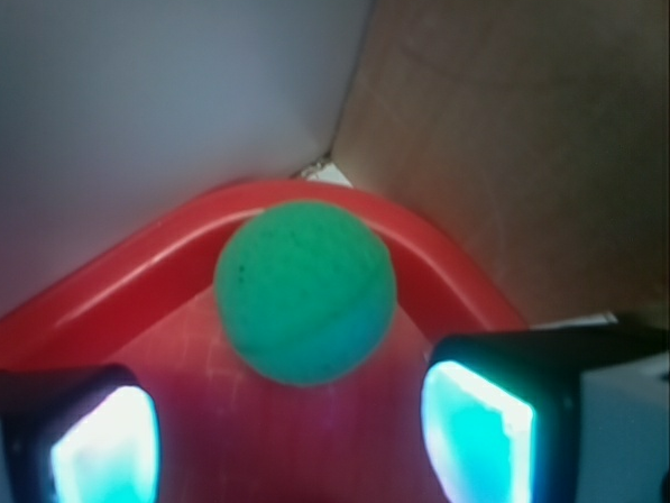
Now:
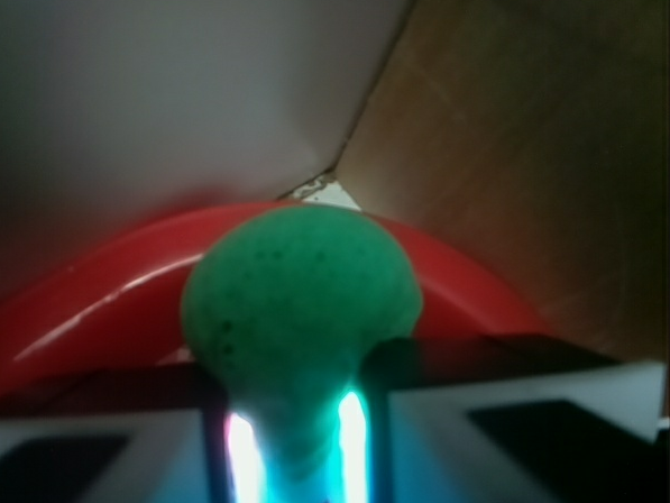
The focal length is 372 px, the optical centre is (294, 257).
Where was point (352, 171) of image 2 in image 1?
[342, 155]
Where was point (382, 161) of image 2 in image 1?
[358, 147]
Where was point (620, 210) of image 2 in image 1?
[486, 175]
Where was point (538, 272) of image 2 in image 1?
[455, 219]
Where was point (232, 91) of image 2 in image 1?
[250, 113]
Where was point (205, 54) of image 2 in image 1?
[234, 97]
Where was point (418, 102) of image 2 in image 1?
[372, 109]
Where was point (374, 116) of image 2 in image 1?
[350, 117]
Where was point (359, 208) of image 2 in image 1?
[349, 182]
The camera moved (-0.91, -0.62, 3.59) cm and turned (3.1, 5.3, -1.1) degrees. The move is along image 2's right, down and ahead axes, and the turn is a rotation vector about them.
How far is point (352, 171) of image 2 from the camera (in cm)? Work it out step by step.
In image 1: (342, 155)
Lens distortion: small
Without the rotation = (342, 155) rotated by (-3.1, -5.3, 1.1) degrees = (309, 178)
Parallax in x = 309 - 352 = -43 px
Pixels from centre = 309 - 294 = 15 px
Depth = (focal length * move right - pixels from centre * move ahead) / parallax = (372 * (-0.91) - 15 * 3.59) / (-43) = (-338.52 - 53.85) / (-43) = -392.37 / (-43) = 9.1 cm
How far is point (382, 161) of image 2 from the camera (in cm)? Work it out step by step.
In image 1: (358, 147)
Lens distortion: small
Without the rotation = (358, 147) rotated by (-3.1, -5.3, 1.1) degrees = (324, 171)
Parallax in x = 324 - 382 = -58 px
Pixels from centre = 324 - 294 = 30 px
Depth = (focal length * move right - pixels from centre * move ahead) / parallax = (372 * (-0.91) - 30 * 3.59) / (-58) = (-338.52 - 107.7) / (-58) = -446.22 / (-58) = 7.7 cm
